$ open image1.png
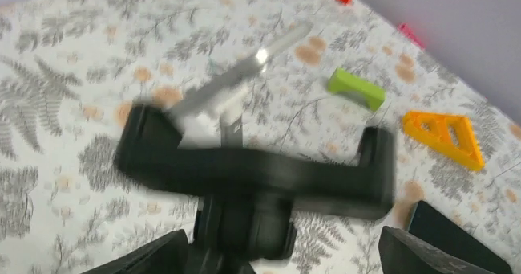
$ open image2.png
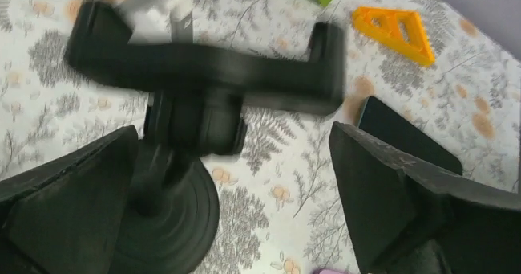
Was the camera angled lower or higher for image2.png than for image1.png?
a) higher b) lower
b
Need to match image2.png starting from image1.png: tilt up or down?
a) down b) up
a
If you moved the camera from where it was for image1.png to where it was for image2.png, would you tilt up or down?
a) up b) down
b
